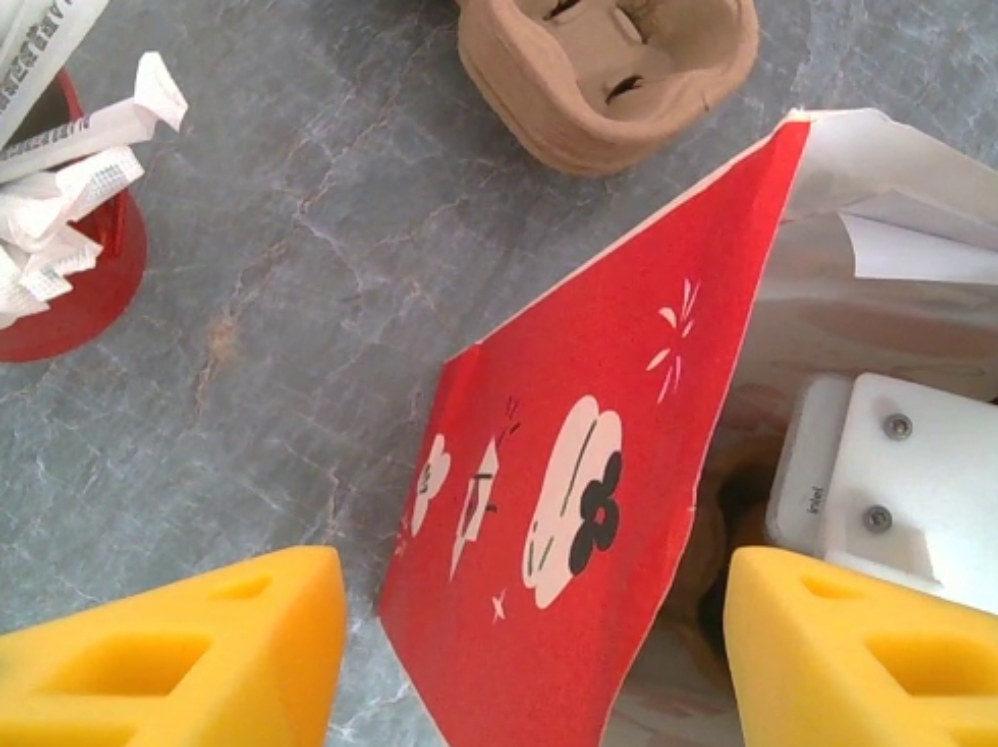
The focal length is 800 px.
### you're the gripper. is the red cup located at [100, 294] less than 20 centimeters from your fingertips? Yes or no?
no

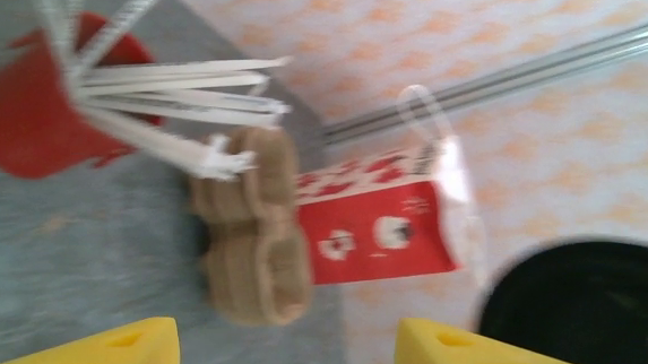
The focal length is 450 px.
### you're the gripper. is the red cup located at [26, 127] less than 20 centimeters from your fingertips? Yes or no?
no

